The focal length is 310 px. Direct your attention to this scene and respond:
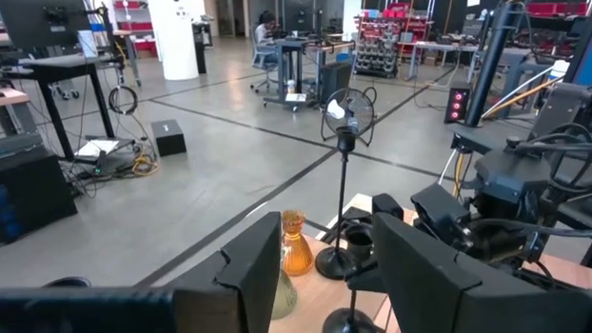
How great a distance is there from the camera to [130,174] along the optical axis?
108.92 inches

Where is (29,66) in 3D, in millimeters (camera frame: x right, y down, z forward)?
(-2047, -770, 2381)

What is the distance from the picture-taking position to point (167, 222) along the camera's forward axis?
85.78 inches

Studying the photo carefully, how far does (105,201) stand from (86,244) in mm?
513

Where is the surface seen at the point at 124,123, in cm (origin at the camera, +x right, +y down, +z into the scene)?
(-202.5, -51.0, 364.8)

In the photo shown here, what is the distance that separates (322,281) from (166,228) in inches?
74.63

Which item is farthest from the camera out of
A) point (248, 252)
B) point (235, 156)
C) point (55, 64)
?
point (235, 156)

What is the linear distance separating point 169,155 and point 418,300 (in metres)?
3.32

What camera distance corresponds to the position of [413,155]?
3.22 meters

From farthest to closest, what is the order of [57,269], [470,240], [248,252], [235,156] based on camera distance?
[235,156] > [57,269] > [470,240] > [248,252]

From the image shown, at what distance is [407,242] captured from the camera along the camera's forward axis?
7.9 centimetres

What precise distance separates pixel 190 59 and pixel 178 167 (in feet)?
10.99

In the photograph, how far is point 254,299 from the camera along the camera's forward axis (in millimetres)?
70

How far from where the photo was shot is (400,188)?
8.594 ft

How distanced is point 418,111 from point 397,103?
44.8cm

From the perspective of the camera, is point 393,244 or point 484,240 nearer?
point 393,244

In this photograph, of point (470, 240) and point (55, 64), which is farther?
point (55, 64)

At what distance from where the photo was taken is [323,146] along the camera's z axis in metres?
3.32

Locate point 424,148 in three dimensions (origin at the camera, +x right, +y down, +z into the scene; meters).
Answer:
(1.410, -0.193, 3.368)

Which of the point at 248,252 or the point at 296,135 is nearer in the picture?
the point at 248,252

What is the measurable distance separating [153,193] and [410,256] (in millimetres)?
2708

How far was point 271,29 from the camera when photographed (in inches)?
164.09

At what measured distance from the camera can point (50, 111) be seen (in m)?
2.61
